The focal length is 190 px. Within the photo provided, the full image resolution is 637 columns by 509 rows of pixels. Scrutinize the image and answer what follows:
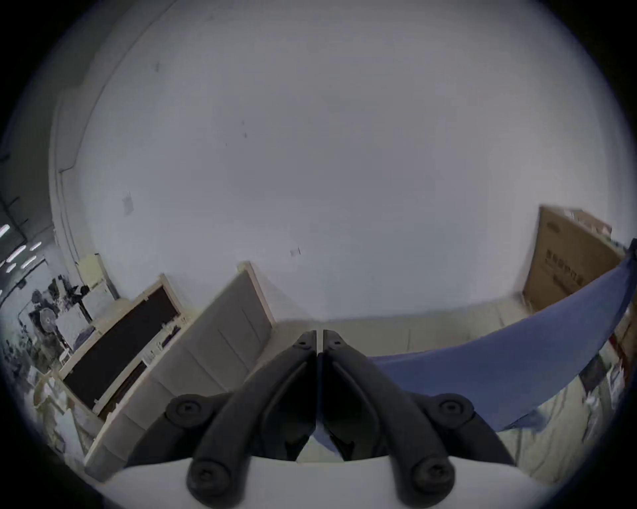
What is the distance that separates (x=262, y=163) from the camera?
69.4 centimetres

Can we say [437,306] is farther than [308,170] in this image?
Yes

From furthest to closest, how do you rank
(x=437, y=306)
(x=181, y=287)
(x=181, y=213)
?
1. (x=181, y=287)
2. (x=181, y=213)
3. (x=437, y=306)

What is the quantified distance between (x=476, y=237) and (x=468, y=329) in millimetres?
415

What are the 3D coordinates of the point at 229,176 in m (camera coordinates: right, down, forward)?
(-0.405, -0.357, 0.747)

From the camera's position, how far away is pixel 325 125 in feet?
1.909

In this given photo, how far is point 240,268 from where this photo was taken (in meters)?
0.948

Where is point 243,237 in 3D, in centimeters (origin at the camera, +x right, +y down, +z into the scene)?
(-36.4, -8.6, 86.7)

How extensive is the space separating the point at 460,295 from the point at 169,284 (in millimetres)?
1983

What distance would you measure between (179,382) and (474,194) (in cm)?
124.4

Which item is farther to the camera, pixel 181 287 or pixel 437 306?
pixel 181 287

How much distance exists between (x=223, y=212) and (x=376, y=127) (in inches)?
30.15

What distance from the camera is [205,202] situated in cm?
83.2

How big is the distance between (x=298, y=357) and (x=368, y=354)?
2.478ft

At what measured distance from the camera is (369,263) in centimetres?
78.2

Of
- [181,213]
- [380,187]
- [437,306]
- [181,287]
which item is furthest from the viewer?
[181,287]

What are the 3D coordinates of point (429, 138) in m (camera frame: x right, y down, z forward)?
(0.397, -0.419, 0.516)

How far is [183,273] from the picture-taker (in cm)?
111.8

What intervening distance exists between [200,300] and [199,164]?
3.088ft

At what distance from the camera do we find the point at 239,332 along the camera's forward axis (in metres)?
0.734

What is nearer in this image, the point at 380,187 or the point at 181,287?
the point at 380,187

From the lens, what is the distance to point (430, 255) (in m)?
0.702

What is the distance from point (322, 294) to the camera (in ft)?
2.960
